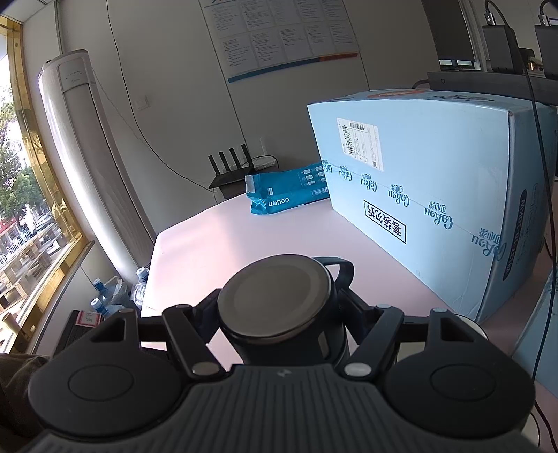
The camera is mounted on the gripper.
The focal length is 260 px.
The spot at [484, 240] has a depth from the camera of 21.2 centimeters.
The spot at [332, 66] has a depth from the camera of 178.7 centimeters.
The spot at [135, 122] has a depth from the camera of 148.8 centimeters.
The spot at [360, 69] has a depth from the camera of 186.5 centimeters.
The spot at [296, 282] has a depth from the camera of 11.5 centimeters.
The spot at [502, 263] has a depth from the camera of 20.4 centimeters.
